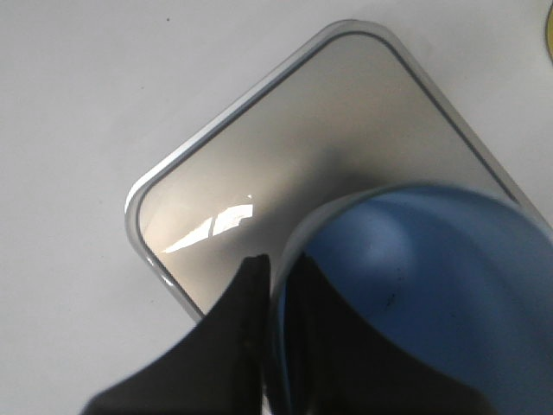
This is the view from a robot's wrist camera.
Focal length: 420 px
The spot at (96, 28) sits 8.3 inches from the camera.
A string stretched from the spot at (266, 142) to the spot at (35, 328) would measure 6.0 inches.
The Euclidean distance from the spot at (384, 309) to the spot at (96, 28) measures 7.5 inches.
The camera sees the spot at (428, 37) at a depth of 8.4 inches.
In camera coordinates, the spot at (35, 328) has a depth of 8.4 inches.
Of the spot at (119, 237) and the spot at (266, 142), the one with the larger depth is the spot at (119, 237).
